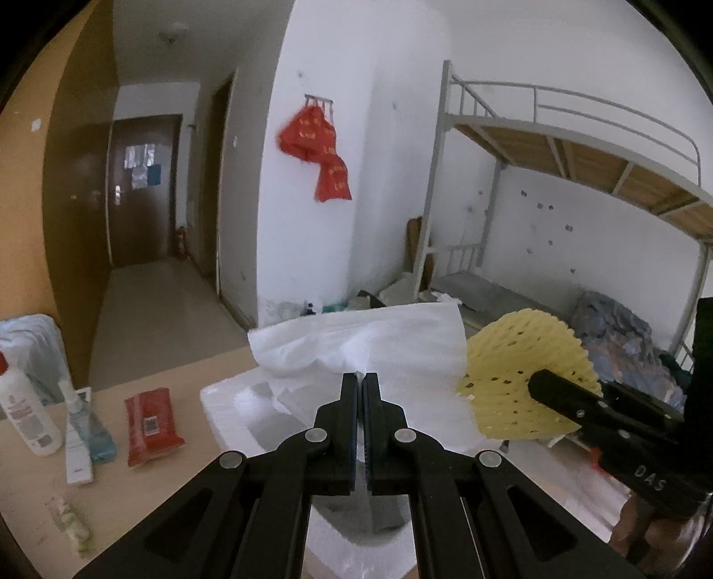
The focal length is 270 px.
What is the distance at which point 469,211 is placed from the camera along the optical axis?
2044 mm

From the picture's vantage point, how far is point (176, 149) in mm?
2529

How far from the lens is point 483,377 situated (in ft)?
0.43

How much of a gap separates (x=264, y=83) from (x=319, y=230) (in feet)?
3.34

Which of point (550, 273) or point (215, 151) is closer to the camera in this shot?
point (550, 273)

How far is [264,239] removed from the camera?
144.8 cm

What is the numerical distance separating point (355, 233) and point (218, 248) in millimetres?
1122

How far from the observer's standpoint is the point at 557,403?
11.0 cm

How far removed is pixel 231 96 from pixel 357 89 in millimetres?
993

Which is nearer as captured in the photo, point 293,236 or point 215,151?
point 293,236

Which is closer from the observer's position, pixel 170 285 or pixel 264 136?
pixel 264 136

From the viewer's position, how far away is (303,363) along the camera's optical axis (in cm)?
13.1

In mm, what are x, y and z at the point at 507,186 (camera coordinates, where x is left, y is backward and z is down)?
(-1169, -1757, -963)

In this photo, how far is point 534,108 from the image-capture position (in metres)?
0.75

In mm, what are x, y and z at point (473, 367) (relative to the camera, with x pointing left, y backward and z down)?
(-62, -136, 31)

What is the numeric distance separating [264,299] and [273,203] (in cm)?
57.8

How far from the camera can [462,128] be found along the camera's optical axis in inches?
44.78

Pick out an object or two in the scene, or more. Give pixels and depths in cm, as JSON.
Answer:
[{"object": "white foam sheet", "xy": [379, 352], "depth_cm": 13.0}, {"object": "tabletop", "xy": [165, 484], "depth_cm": 21.1}, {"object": "white foam box", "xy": [232, 401], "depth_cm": 16.8}]
